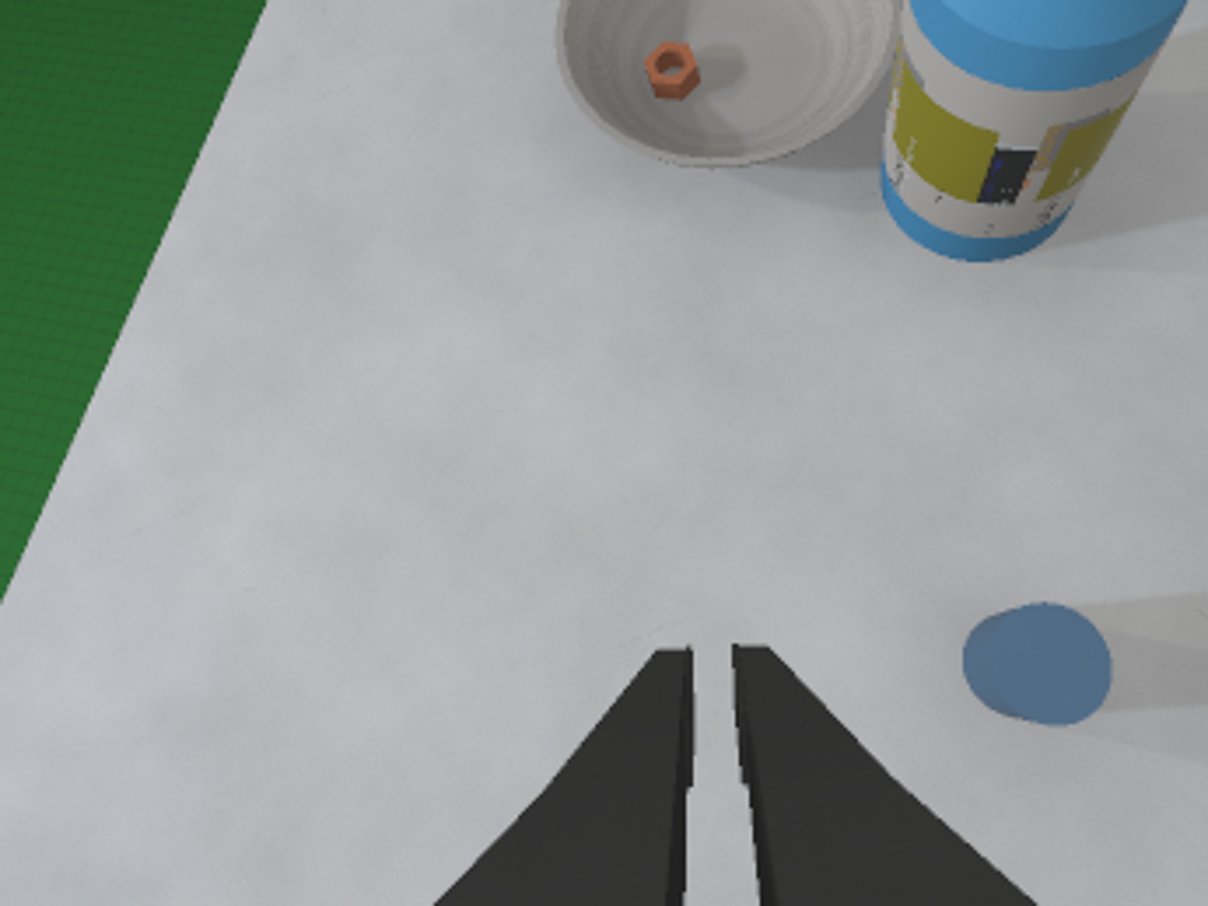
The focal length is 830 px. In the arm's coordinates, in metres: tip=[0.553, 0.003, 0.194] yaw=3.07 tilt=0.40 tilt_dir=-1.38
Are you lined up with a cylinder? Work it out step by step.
Cylinder: at (1038, 662)
Going straight down, the gripper lands at: (752, 674)
Offset right in the picture ≈ 0.067 m
Offset up in the picture ≈ 0.000 m
Picture right, in the arm's axes = (cos(yaw), sin(yaw)) = (cos(3.07), sin(3.07)) = (-0.997, 0.072)
Picture up, in the arm's axes = (-sin(yaw), cos(yaw)) = (-0.072, -0.997)
Move = offset right · picture right + offset up · picture up = 0.067 · (-0.997, 0.072) + 0.000 · (-0.072, -0.997) = (-0.067, 0.005) m
New position = tip + move = (0.553, 0.003) + (-0.067, 0.005) = (0.486, 0.008) m
Distance to move = √((-0.067)² + 0.005²) = 0.067 m
Lined up (within 0.02 m)? 0.067 ≥ 0.02, so no
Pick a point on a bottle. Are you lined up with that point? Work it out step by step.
Bottle: at (1038, 8)
Going straight down, the gripper lands at: (752, 674)
Offset right in the picture ≈ 0.069 m
Offset up in the picture ≈ 0.123 m
Picture right, in the arm's axes = (cos(yaw), sin(yaw)) = (cos(3.07), sin(3.07)) = (-0.997, 0.072)
Picture up, in the arm's axes = (-sin(yaw), cos(yaw)) = (-0.072, -0.997)
Move = offset right · picture right + offset up · picture up = 0.069 · (-0.997, 0.072) + 0.123 · (-0.072, -0.997) = (-0.078, -0.118) m
New position = tip + move = (0.553, 0.003) + (-0.078, -0.118) = (0.475, -0.115) m
Distance to move = √((-0.078)² + (-0.118)²) = 0.141 m
Lined up (within 0.02 m)? 0.141 ≥ 0.02, so no
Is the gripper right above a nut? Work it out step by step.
Nut: at (670, 61)
Going straight down, the gripper lands at: (752, 674)
Offset right in the picture ≈ -0.016 m
Offset up in the picture ≈ 0.198 m
Picture right, in the arm's axes = (cos(yaw), sin(yaw)) = (cos(3.07), sin(3.07)) = (-0.997, 0.072)
Picture up, in the arm's axes = (-sin(yaw), cos(yaw)) = (-0.072, -0.997)
Move = offset right · picture right + offset up · picture up = -0.016 · (-0.997, 0.072) + 0.198 · (-0.072, -0.997) = (0.002, -0.199) m
New position = tip + move = (0.553, 0.003) + (0.002, -0.199) = (0.555, -0.196) m
Distance to move = √(0.002² + (-0.199)²) = 0.199 m
Lined up (within 0.02 m)? 0.199 ≥ 0.02, so no
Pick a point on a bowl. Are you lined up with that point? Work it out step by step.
Bowl: at (744, 15)
Going straight down, the gripper lands at: (752, 674)
Offset right in the picture ≈ 0.008 m
Offset up in the picture ≈ 0.217 m
Picture right, in the arm's axes = (cos(yaw), sin(yaw)) = (cos(3.07), sin(3.07)) = (-0.997, 0.072)
Picture up, in the arm's axes = (-sin(yaw), cos(yaw)) = (-0.072, -0.997)
Move = offset right · picture right + offset up · picture up = 0.008 · (-0.997, 0.072) + 0.217 · (-0.072, -0.997) = (-0.024, -0.216) m
New position = tip + move = (0.553, 0.003) + (-0.024, -0.216) = (0.529, -0.213) m
Distance to move = √((-0.024)² + (-0.216)²) = 0.217 m
Lined up (within 0.02 m)? 0.217 ≥ 0.02, so no
